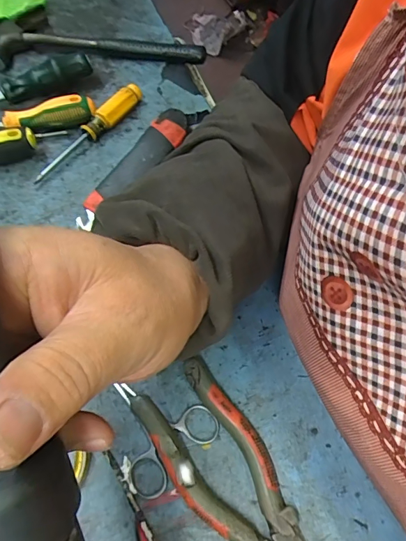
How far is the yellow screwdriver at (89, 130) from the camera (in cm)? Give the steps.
Edge pixels: (35, 179), (140, 88)
True size across the view ≈ 14.0 cm
Apparent size = √((140 - 35)² + (179 - 88)²) = 139 px
Focal length ≈ 420 px
Distance from the camera = focal length · true size / apparent size = 420 · 14.0 / 139 = 42.3 cm
